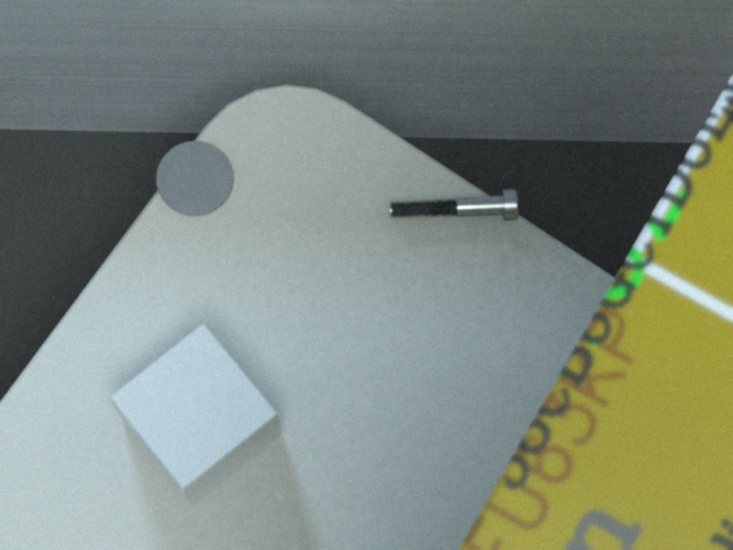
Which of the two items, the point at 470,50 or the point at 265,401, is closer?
the point at 265,401

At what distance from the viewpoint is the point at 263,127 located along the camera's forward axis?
630 mm

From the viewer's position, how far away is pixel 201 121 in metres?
0.736

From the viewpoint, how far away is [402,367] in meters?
0.611

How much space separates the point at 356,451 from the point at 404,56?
138mm

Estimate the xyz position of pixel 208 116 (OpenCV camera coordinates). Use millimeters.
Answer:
(-56, -56, 730)

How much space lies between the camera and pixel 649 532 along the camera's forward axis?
11.77 inches

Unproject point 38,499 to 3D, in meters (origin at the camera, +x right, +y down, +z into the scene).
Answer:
(-0.096, 0.065, 0.601)

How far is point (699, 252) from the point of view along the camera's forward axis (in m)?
0.309

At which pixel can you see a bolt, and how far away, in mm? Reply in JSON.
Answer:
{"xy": [460, 207], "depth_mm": 616}

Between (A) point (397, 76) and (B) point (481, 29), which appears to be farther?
(A) point (397, 76)

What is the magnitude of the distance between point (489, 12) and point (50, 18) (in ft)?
0.447

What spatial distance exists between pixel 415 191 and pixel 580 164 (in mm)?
137

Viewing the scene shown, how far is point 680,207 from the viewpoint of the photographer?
31.1 cm

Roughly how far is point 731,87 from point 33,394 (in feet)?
1.106

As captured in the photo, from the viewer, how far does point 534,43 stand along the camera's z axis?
653 millimetres

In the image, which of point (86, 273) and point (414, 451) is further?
point (86, 273)

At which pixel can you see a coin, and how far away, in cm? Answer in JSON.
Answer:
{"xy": [195, 179], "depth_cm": 62.3}

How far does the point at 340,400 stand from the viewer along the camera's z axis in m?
0.609
